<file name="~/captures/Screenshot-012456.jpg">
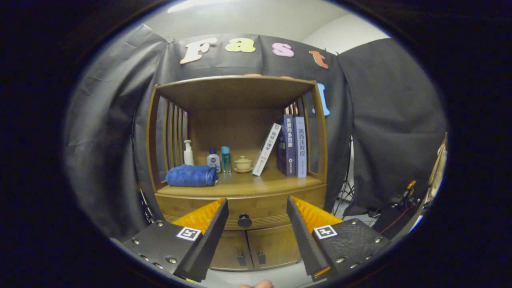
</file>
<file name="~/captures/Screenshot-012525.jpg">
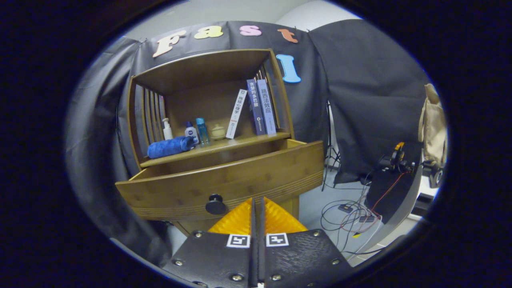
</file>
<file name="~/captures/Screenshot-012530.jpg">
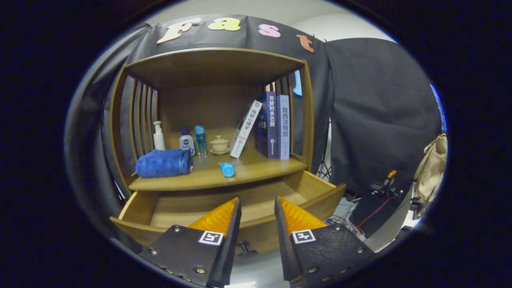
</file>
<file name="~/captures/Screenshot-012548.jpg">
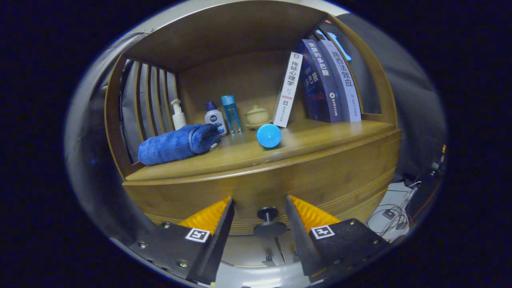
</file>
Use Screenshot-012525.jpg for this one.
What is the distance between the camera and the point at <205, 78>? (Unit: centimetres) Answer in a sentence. From the lens, the point at <205, 78> is about 54.2 cm away.
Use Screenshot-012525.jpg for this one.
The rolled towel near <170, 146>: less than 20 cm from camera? nope
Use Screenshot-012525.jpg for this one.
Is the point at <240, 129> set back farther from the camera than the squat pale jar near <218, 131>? yep
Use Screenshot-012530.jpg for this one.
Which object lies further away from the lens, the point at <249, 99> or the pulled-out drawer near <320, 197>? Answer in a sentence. Of the point at <249, 99> and the pulled-out drawer near <320, 197>, the more remote from the camera is the point at <249, 99>.
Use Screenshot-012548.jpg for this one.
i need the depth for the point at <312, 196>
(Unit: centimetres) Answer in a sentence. Looking through the camera, the point at <312, 196> is about 14.6 cm away.
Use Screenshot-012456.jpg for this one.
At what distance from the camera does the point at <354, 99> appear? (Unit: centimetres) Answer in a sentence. The point at <354, 99> sits 89.0 cm from the camera.
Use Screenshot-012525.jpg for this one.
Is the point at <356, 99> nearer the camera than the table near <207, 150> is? nope
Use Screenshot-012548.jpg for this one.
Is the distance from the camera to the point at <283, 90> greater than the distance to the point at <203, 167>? yep
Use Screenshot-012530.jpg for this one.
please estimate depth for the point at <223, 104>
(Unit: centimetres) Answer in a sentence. The distance from the camera to the point at <223, 104> is 57.9 cm.
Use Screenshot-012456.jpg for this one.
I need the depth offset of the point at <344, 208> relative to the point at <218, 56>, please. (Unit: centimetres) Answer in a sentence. The distance from the camera to the point at <344, 208> exceeds that to the point at <218, 56> by 39.8 cm.
